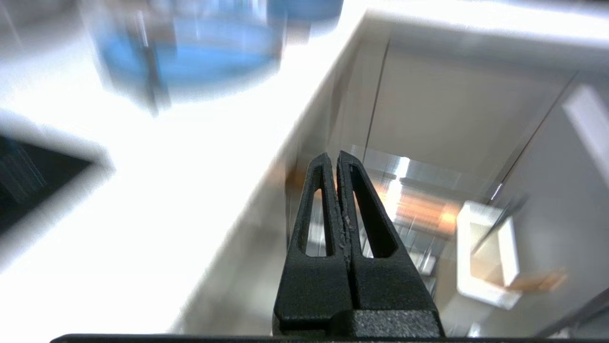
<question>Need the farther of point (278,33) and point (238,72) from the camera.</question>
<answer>point (278,33)</answer>
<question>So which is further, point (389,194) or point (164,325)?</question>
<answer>point (389,194)</answer>
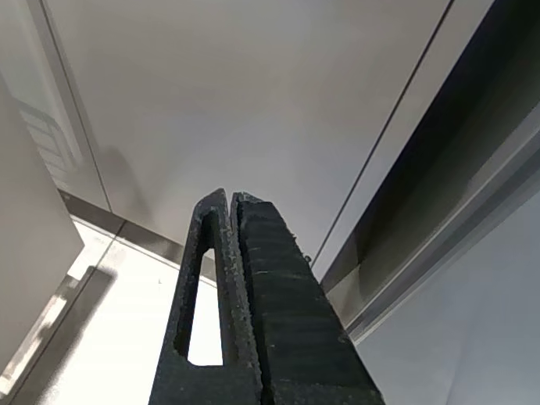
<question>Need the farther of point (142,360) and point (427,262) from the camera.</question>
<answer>point (142,360)</answer>
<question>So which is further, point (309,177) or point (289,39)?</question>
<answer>point (309,177)</answer>
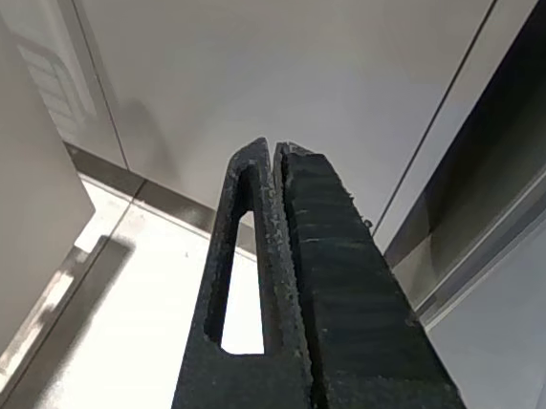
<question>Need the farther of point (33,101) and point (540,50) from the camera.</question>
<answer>point (33,101)</answer>
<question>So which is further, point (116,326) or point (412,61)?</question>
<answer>point (116,326)</answer>
